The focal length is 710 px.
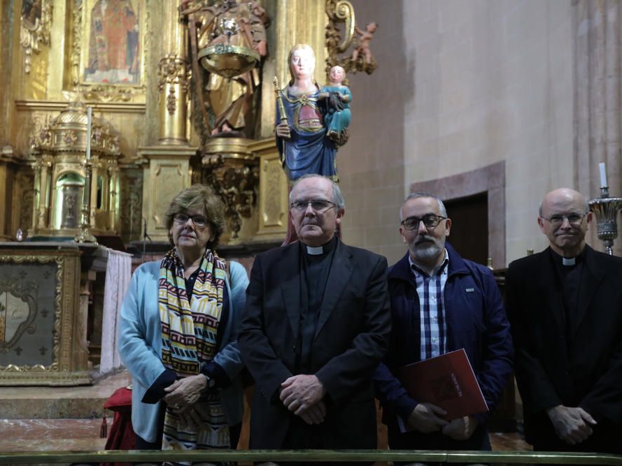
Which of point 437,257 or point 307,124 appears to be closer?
point 437,257

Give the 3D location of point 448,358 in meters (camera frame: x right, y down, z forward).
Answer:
(0.44, 0.40, 2.29)

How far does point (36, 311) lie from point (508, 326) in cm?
423

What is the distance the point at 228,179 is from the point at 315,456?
7047 millimetres

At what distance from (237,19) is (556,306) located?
256 inches

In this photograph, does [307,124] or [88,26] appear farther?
[88,26]

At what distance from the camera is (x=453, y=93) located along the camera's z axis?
8.44 m

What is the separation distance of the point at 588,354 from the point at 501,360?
35cm

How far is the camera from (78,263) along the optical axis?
18.7 ft

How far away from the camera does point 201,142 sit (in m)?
8.97

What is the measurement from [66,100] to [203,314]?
7511 mm

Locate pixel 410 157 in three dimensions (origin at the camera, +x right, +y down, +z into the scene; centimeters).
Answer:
(125, -95, 896)

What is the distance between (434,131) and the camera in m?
8.68

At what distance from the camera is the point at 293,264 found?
2.46 metres

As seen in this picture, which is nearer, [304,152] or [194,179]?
[304,152]

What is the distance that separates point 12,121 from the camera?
30.0 feet

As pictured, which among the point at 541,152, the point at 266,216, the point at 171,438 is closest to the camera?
the point at 171,438

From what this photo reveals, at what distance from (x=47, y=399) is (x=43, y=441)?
2.36ft

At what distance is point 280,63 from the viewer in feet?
27.0

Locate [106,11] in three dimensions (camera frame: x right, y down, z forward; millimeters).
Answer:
(-2673, -2902, 9320)

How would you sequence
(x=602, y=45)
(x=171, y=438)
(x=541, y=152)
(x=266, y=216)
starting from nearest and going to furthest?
(x=171, y=438), (x=602, y=45), (x=541, y=152), (x=266, y=216)

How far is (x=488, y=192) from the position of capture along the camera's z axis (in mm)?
7843

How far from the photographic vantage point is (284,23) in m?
8.32
